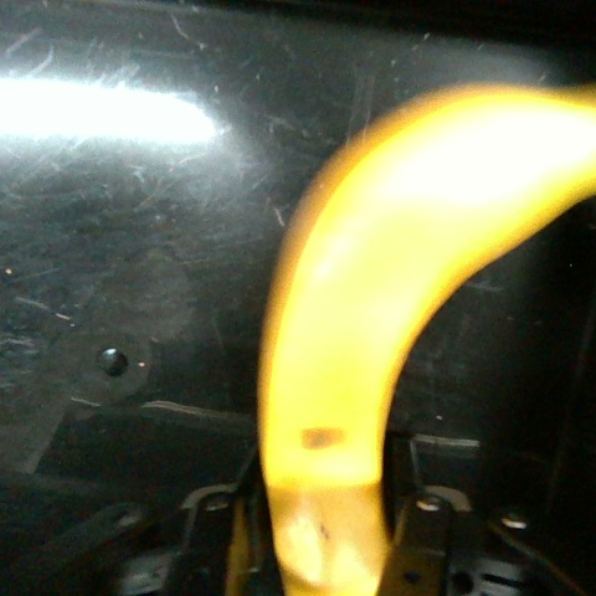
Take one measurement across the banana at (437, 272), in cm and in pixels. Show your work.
True span ≈ 13.5 cm
Opposite edges: (265, 485), (587, 87)
Span in pixels = √((587 - 265)² + (485 - 87)²) = 512 px
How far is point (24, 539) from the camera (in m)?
0.167
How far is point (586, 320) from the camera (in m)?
0.147
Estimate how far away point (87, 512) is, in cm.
16.5
